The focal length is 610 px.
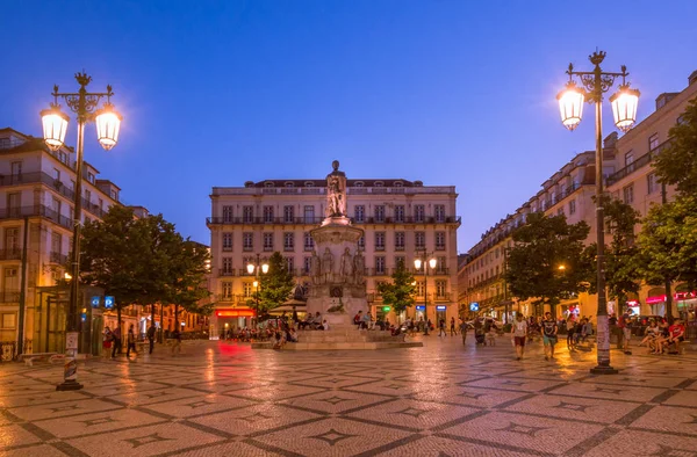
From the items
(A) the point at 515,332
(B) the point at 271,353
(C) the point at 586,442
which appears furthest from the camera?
(B) the point at 271,353

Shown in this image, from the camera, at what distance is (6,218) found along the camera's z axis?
4394cm

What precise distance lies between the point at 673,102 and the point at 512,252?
14414 millimetres

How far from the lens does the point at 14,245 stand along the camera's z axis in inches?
1729

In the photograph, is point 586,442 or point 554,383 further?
point 554,383

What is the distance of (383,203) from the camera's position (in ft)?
254

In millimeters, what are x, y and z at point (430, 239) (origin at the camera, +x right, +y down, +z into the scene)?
(10367, 1397, 76875)

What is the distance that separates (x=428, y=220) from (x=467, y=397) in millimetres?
65987

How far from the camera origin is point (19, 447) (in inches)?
305

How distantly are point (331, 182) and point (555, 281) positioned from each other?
15954 millimetres

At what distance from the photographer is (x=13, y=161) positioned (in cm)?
4547

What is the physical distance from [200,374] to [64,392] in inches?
173

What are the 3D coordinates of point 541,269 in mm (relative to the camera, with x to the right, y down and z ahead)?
(12272, 2617, 38531)

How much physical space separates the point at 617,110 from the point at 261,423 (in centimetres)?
1229

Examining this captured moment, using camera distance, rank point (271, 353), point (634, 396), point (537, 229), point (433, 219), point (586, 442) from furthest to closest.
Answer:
point (433, 219), point (537, 229), point (271, 353), point (634, 396), point (586, 442)

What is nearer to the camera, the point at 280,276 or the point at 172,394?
the point at 172,394

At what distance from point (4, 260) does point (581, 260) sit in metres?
38.7

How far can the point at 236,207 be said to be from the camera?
252 feet

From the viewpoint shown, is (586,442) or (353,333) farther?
(353,333)

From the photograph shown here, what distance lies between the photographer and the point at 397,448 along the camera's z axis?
7301 millimetres

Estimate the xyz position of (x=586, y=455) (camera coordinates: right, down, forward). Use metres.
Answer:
(2.68, 2.56, 6.84)

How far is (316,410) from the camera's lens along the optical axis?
1016cm

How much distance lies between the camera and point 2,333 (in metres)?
44.0
